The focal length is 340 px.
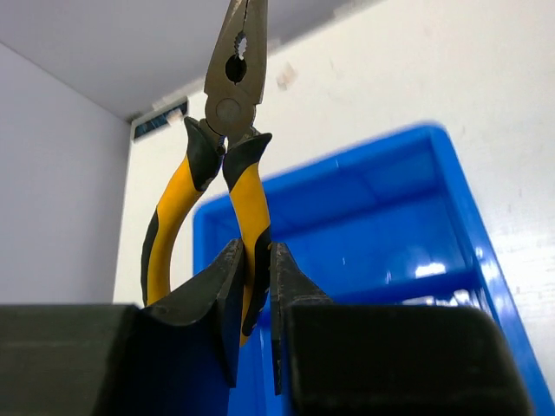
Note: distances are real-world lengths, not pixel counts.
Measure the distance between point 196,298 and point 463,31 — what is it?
0.359 metres

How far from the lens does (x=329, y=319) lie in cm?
3.3

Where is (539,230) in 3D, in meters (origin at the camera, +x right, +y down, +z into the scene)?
(0.189, 0.014, 0.236)

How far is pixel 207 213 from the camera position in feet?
0.941

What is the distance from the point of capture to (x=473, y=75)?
0.972 ft

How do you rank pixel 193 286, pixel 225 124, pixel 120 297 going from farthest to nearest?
pixel 120 297
pixel 225 124
pixel 193 286

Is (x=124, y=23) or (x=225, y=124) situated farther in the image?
(x=124, y=23)

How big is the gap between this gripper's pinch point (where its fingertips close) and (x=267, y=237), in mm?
19

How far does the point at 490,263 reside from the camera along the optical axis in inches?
6.83

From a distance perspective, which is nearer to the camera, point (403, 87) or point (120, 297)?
point (403, 87)

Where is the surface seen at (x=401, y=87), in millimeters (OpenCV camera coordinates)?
(127, -119, 327)

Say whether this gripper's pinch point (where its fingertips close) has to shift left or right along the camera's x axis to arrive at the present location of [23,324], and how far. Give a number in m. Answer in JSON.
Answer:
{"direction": "left", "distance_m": 0.019}

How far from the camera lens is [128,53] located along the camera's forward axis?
1.510 ft

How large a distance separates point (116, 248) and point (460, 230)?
0.417 meters

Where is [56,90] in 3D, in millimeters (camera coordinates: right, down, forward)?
(-304, -172, 478)

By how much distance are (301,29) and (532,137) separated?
302 mm

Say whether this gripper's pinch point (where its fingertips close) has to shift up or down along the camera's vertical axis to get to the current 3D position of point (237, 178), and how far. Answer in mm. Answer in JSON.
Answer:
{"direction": "up", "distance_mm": 29}

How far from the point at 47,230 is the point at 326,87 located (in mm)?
374

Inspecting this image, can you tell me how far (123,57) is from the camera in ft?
1.527

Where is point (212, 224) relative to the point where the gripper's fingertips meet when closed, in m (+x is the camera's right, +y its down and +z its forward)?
(-0.044, -0.006, 0.143)

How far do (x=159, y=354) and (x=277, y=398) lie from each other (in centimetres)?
26.6

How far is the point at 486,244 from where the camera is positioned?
0.177 meters

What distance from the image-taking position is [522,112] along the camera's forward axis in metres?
0.267

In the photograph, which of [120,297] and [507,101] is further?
[120,297]

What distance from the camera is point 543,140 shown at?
25.4 centimetres

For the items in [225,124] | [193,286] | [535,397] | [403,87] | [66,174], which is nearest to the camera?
[193,286]

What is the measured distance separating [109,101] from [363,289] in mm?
483
